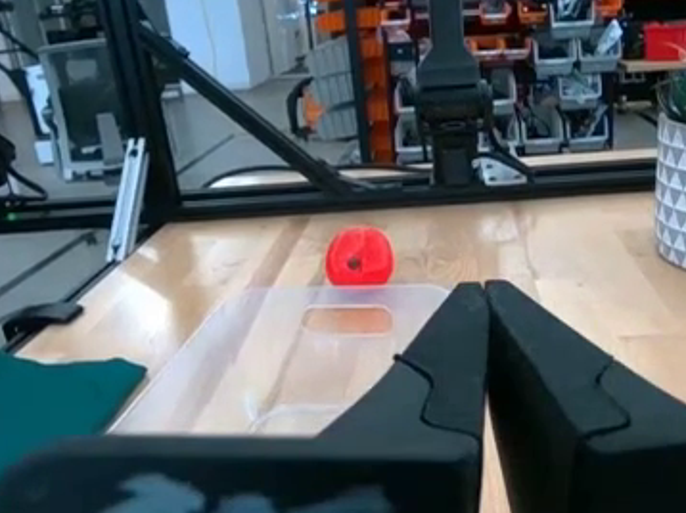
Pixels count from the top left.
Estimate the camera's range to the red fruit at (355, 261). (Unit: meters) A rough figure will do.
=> 0.52 meters.
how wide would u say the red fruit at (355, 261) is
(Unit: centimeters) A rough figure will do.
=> 6 centimeters.
